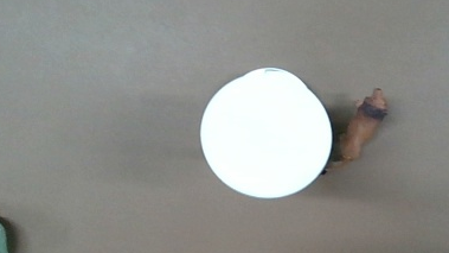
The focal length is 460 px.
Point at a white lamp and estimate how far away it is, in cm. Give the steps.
Position in the image: (267, 127)
Edges: (220, 89), (312, 181)
Span in the image = sqrt((312 - 220)^2 + (181 - 89)^2) = 130 px
Physical span: about 11.6 cm
Distance from the camera = focal length * physical span / span in the image = 460 * 11.6 / 130 = 41.0 cm
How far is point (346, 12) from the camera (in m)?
0.598
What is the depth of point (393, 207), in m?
0.643
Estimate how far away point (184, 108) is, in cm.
61.6
